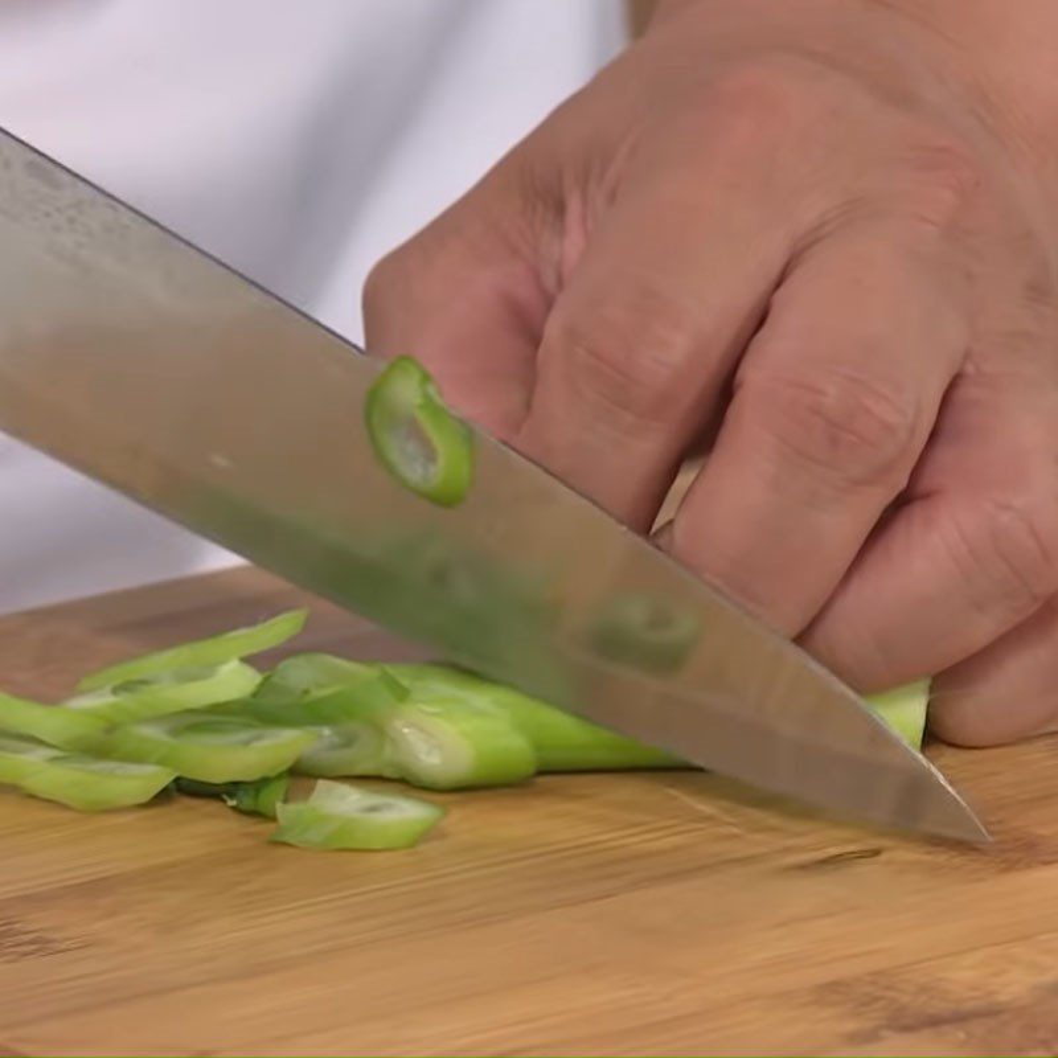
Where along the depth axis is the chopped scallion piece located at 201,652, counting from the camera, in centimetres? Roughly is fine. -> 41 centimetres
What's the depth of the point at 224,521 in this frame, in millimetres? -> 389 millimetres
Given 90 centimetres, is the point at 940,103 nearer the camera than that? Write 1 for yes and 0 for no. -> 1
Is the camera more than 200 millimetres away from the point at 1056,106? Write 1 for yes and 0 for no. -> 1
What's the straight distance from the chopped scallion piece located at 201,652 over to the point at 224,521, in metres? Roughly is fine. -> 0.03 metres
